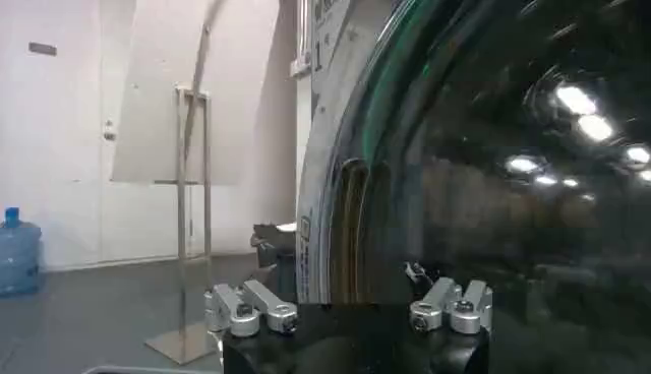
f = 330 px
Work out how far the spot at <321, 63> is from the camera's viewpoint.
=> 15.0 in.
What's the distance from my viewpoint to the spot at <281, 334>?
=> 5.2 in.
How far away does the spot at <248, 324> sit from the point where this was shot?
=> 5.1 in.
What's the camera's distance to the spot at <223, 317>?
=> 5.5 in.
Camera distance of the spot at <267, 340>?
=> 5.0 in.
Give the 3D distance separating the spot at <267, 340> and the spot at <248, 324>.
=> 0.4 in.
